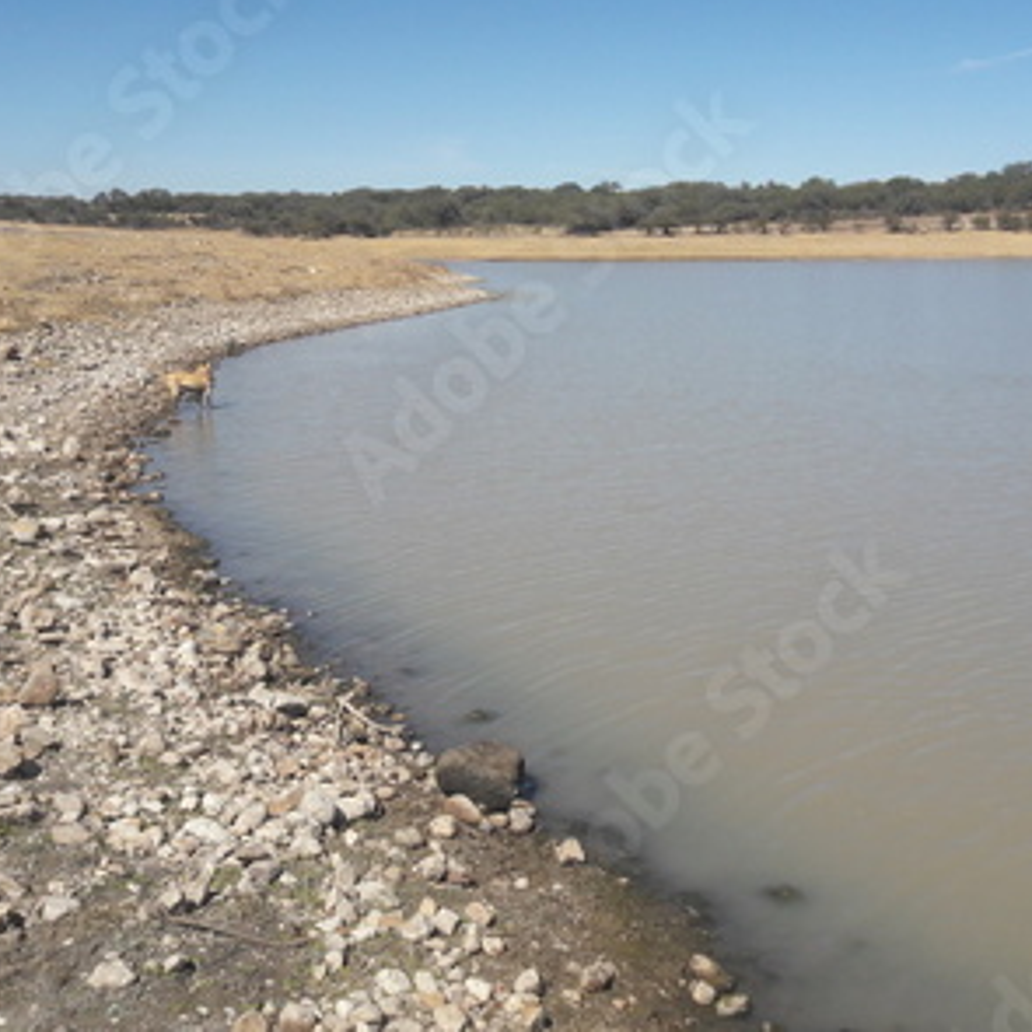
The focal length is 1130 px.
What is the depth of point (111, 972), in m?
5.254
